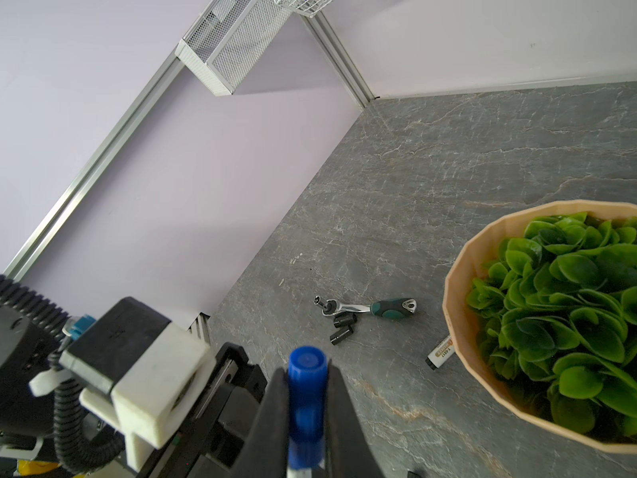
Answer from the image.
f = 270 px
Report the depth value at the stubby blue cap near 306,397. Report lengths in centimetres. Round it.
8 cm

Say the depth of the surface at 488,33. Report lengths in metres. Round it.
0.41 m

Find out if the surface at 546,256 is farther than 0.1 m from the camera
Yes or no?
yes

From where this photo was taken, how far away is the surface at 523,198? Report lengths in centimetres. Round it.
34 cm

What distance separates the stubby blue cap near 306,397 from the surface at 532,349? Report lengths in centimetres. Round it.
17 cm

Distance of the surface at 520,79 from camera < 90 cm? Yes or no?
yes

